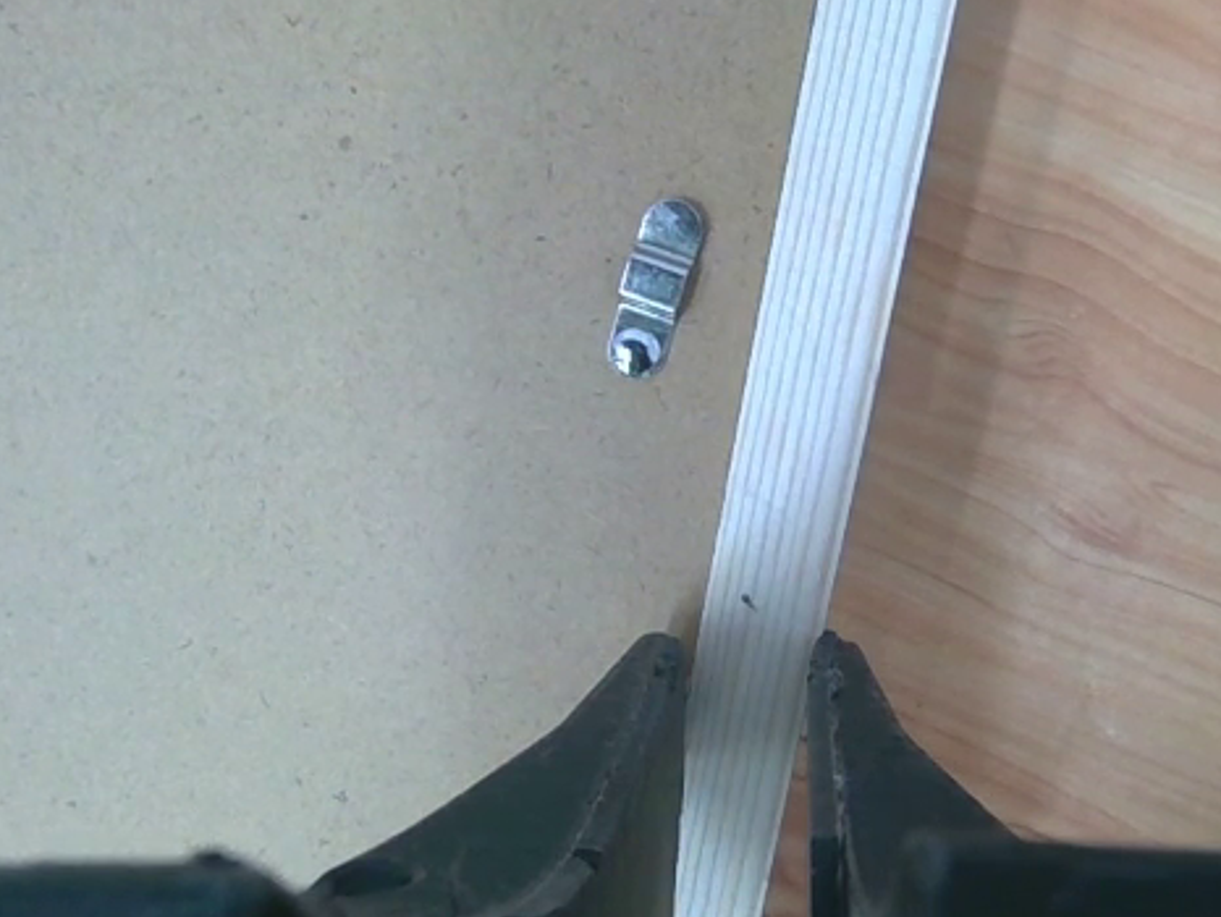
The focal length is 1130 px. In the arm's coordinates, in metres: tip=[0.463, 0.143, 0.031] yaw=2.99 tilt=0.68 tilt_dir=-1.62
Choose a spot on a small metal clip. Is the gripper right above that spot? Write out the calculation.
Small metal clip: at (666, 250)
Going straight down, the gripper lands at: (729, 669)
Offset right in the image ≈ -0.007 m
Offset up in the image ≈ 0.054 m
Image right, in the arm's axes = (cos(yaw), sin(yaw)) = (cos(2.99), sin(2.99)) = (-0.989, 0.151)
Image up, in the arm's axes = (-sin(yaw), cos(yaw)) = (-0.151, -0.989)
Move = offset right × image right + offset up × image up = -0.007 × (-0.989, 0.151) + 0.054 × (-0.151, -0.989) = (-0.001, -0.054) m
New position = tip + move = (0.463, 0.143) + (-0.001, -0.054) = (0.462, 0.089) m
Distance to move = √((-0.001)² + (-0.054)²) = 0.054 m
Lined up (within 0.02 m)? 0.054 ≥ 0.02, so no
